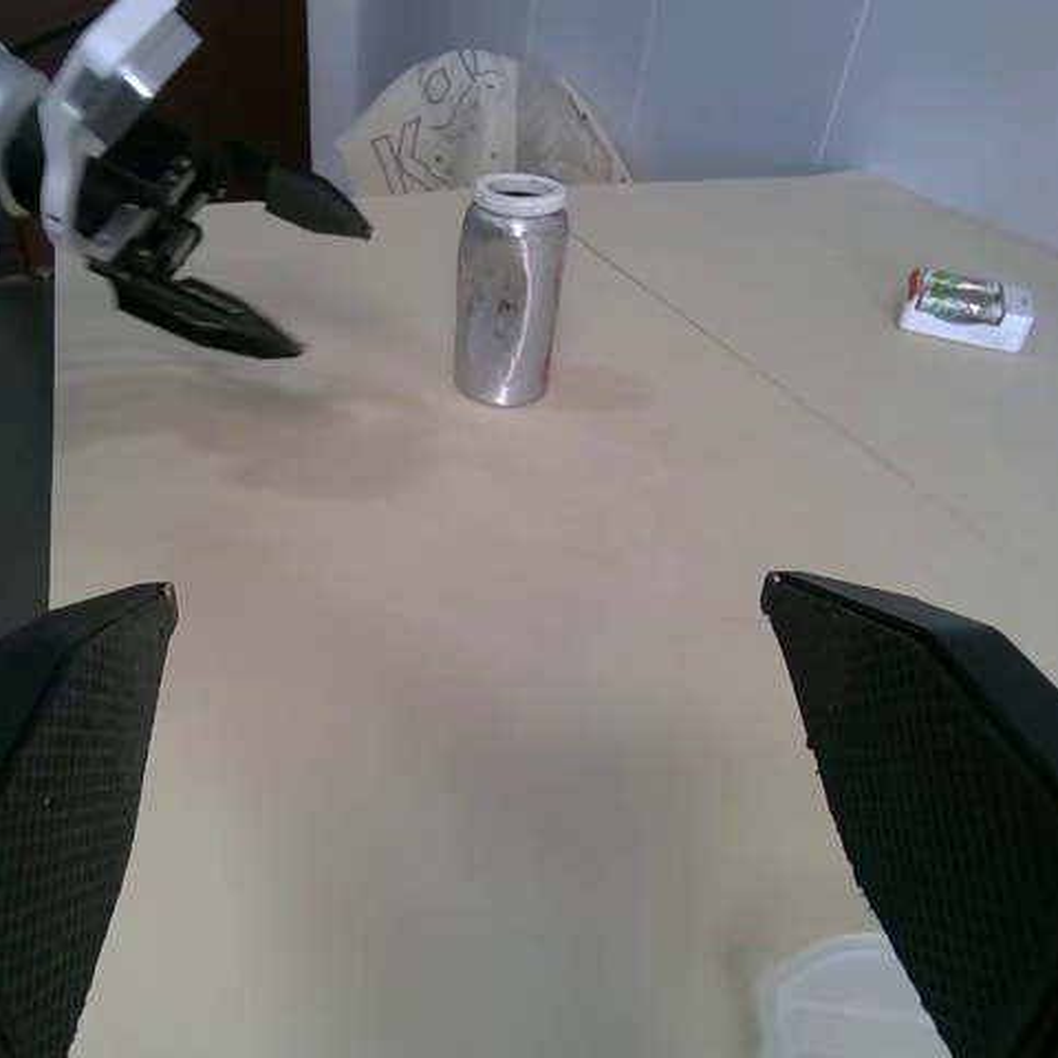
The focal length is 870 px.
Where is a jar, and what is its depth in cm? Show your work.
Pixel: (510, 292)
Endpoints: (495, 404), (520, 174)
Size in pixels = √((520 - 495)² + (404 - 174)²) = 231 px
Actual size ≈ 11.1 cm
Depth = focal length · actual size / size in pixels = 870 · 11.1 / 231 = 41.8 cm
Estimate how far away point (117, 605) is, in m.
0.088
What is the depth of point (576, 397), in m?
0.462
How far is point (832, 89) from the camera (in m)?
0.866
